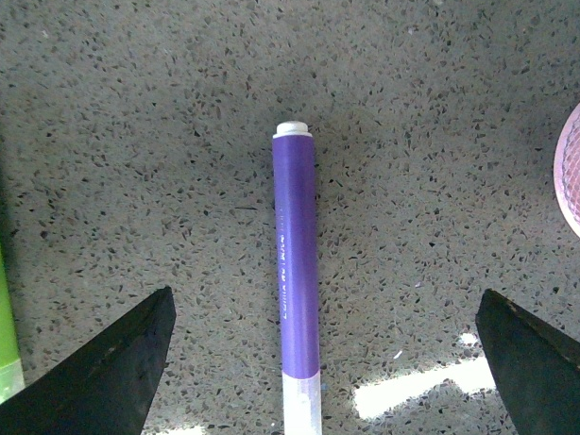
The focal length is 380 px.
In this image, the depth of the spot at pixel (x=168, y=364) is roughly 16 cm.
Measured from the camera, the purple pen at (x=298, y=267) is 15 cm away.
Going straight from the spot at pixel (x=335, y=431) to the purple pen at (x=298, y=267) covers 8 cm.
The camera sees the spot at pixel (x=465, y=210) at a depth of 16 cm.
